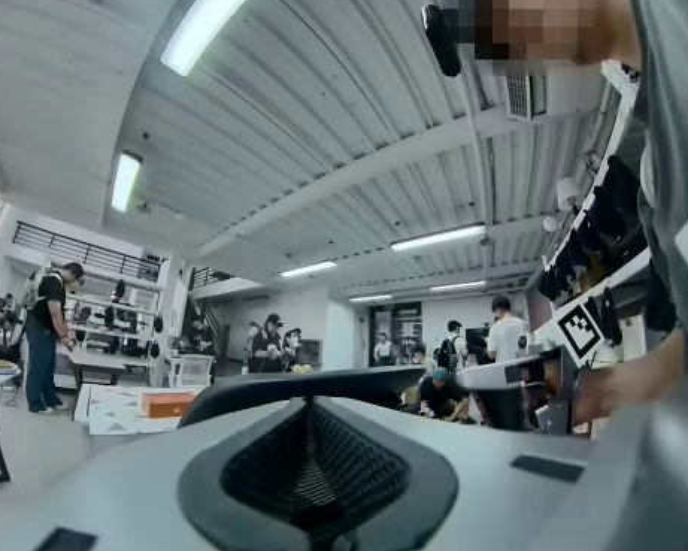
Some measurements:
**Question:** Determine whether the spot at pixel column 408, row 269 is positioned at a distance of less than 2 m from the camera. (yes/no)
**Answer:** no

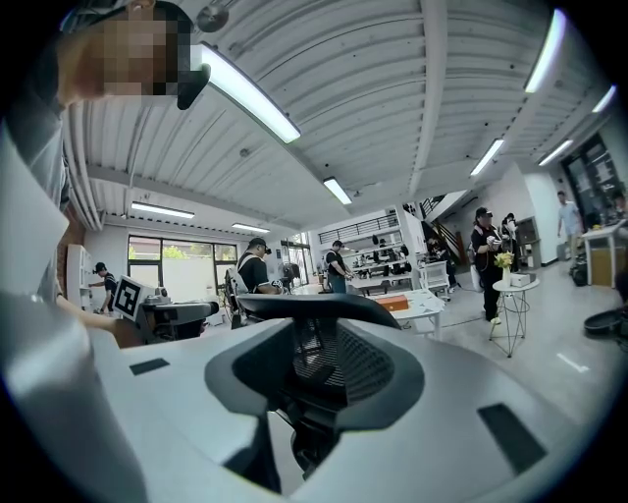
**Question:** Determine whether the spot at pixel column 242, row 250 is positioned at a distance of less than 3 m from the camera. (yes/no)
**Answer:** no

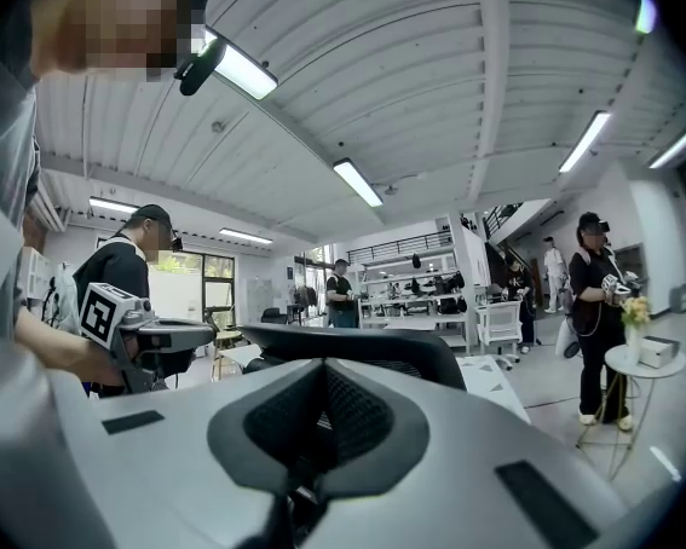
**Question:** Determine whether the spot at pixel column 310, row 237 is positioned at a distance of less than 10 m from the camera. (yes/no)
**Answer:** yes

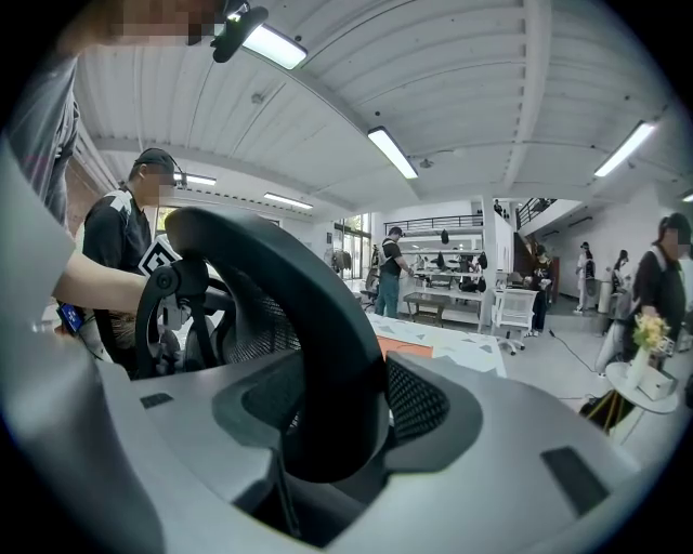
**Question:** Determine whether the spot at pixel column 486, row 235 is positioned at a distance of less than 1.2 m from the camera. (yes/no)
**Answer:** no

